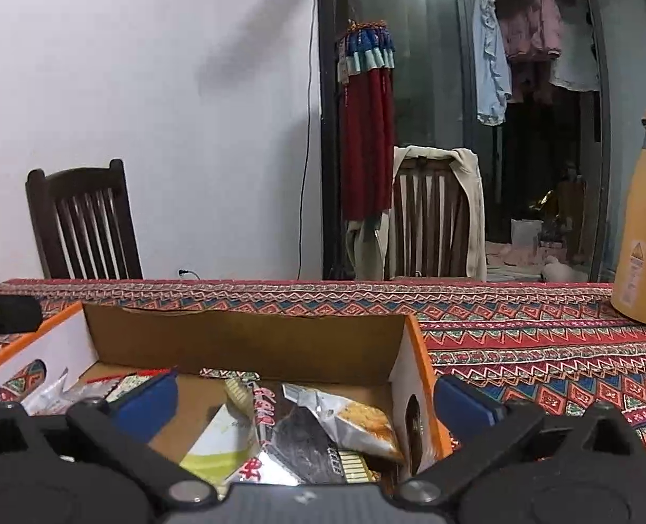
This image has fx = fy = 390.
Query: How far away from the viewer does pixel 347,193 sit?
[A] 1.5 meters
[B] 0.9 meters
Result: A
Query: Which of pixel 268,130 and pixel 91,416 is at the front, depth-wise?
[A] pixel 91,416
[B] pixel 268,130
Result: A
Query: Let me know whether pixel 256,163 is farther from the camera than 2.4 meters.
[A] Yes
[B] No
Result: B
Query: Does pixel 266,107 sit beyond the 0.9 meters mark from the camera?
[A] Yes
[B] No
Result: A
Query: need distance pixel 328,226 to pixel 266,107
[A] 1.5 meters
[B] 0.6 meters
[C] 1.0 meters
[D] 0.4 meters
Result: B
Query: Depth of pixel 227,207 from the viewer?
[A] 3.7 meters
[B] 1.9 meters
Result: B
Query: How far apart are pixel 256,163 and pixel 347,193 in real space, point to point?
[A] 0.6 meters
[B] 1.2 meters
Result: A
Query: How far is pixel 268,130 located from pixel 227,207?
[A] 0.9 meters
[B] 4.5 meters
[C] 2.0 meters
[D] 0.4 meters
Result: D
